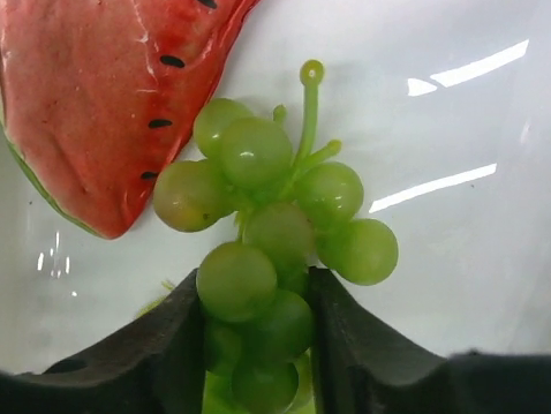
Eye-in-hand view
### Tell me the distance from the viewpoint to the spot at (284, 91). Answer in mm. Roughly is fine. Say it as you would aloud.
one hundred forty millimetres

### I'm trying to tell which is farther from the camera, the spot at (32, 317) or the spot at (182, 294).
the spot at (32, 317)

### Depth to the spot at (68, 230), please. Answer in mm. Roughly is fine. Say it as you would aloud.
one hundred fifty-eight millimetres

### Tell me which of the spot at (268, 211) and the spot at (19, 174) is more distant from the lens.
the spot at (19, 174)

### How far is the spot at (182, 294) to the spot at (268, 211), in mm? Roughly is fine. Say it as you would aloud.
thirty-one millimetres

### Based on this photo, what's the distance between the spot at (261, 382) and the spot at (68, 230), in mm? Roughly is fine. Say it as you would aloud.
eighty-eight millimetres

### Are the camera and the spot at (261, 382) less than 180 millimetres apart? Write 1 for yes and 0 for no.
1

